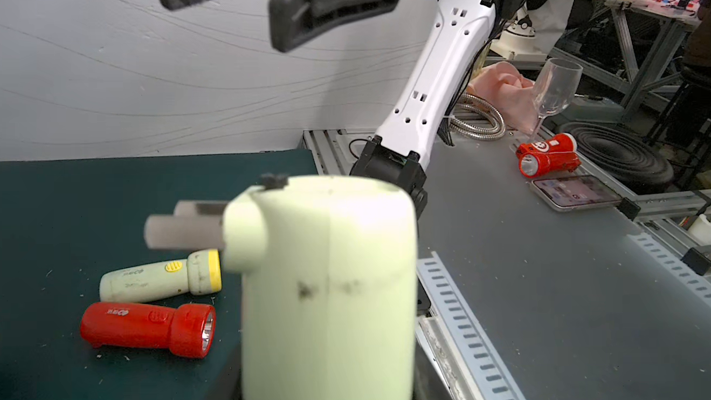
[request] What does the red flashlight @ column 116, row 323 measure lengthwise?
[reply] Around 12.6 centimetres.
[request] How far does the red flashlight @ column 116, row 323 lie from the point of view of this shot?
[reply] Around 34.6 centimetres.
